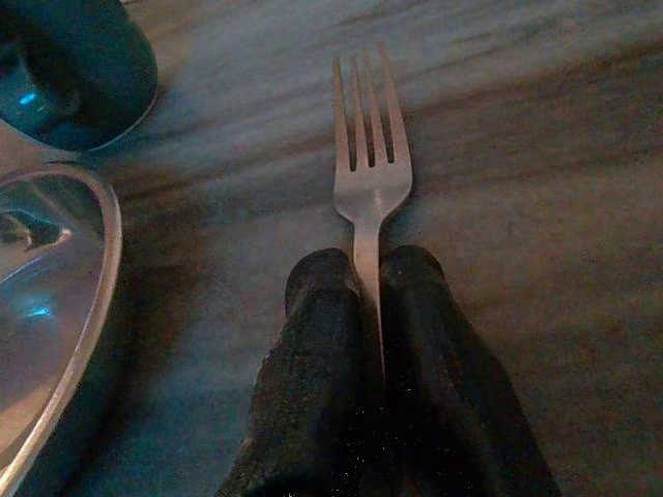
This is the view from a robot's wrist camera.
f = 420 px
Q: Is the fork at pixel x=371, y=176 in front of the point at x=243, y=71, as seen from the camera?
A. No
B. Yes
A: B
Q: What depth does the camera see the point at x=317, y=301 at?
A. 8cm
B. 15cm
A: A
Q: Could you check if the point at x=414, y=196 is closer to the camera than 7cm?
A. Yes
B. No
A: B
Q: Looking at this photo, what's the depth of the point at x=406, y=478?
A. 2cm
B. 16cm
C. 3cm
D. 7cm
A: D
